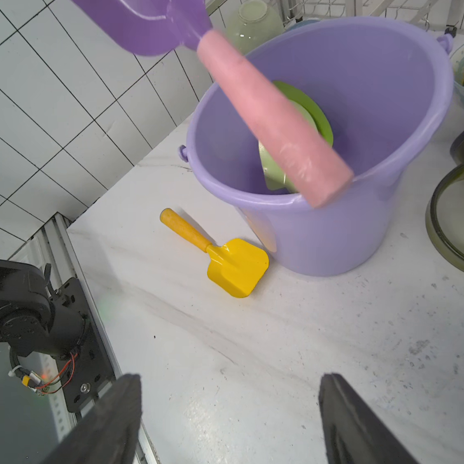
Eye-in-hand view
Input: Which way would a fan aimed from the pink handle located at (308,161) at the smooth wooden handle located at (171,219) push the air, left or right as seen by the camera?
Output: left
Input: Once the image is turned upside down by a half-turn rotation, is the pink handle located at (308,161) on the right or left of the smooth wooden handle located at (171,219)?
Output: left
